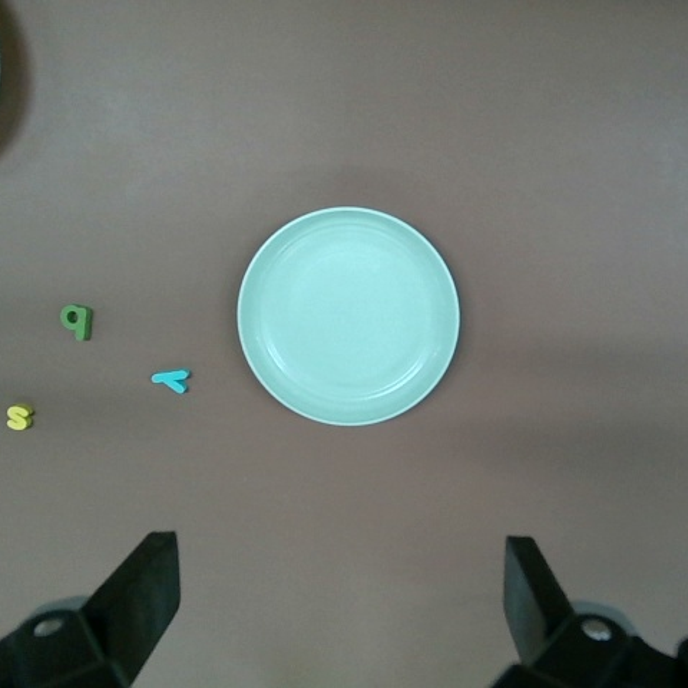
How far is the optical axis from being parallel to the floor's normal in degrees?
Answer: 13°.
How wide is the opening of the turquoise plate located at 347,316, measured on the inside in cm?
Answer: 19 cm.
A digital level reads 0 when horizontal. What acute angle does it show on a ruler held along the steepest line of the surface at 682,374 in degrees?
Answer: 0°.
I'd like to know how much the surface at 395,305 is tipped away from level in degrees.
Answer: 1°.
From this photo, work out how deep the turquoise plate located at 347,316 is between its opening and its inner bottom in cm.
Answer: 2 cm.
